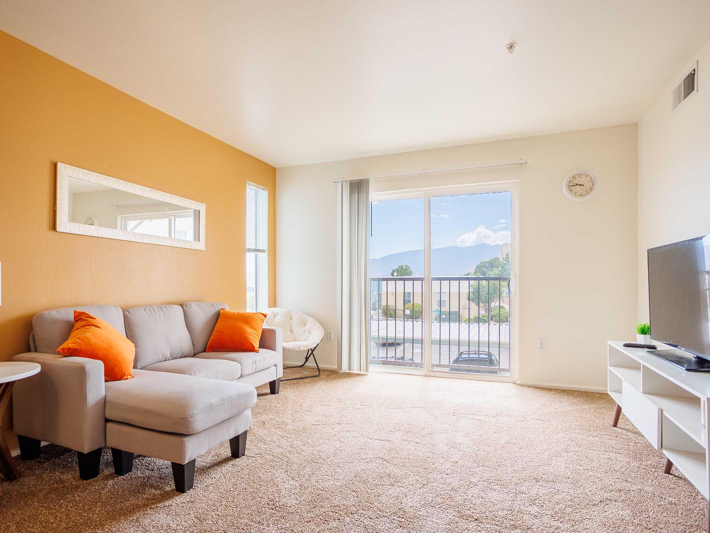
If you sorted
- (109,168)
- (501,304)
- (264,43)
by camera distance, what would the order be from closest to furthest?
(264,43) → (109,168) → (501,304)

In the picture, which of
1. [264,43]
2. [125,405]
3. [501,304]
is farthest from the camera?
[501,304]

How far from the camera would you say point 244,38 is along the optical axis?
91.9 inches

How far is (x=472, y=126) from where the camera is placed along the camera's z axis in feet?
12.3

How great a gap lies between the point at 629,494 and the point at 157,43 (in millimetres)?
3558

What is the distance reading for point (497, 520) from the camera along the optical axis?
175cm

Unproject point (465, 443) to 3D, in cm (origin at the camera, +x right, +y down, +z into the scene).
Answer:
(71, 115, 259)

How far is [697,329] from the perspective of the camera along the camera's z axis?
7.02ft

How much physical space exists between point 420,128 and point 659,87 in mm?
1814

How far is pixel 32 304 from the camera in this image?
7.68 feet

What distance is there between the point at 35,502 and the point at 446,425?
243cm

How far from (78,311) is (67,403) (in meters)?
0.63

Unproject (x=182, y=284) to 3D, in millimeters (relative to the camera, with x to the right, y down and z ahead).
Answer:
(-1575, 169, 3547)

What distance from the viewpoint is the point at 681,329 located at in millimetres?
2306

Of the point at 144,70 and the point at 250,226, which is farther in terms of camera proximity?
the point at 250,226

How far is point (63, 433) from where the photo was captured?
2.00 meters

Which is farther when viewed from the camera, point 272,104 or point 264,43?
point 272,104

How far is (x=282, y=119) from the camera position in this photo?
352cm

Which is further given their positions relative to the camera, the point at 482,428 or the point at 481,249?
the point at 481,249

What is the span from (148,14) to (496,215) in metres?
3.54

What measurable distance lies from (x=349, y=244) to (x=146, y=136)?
2.34 metres

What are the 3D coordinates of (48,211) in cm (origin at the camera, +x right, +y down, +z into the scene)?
(-195, -35, 244)

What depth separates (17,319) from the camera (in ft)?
7.43
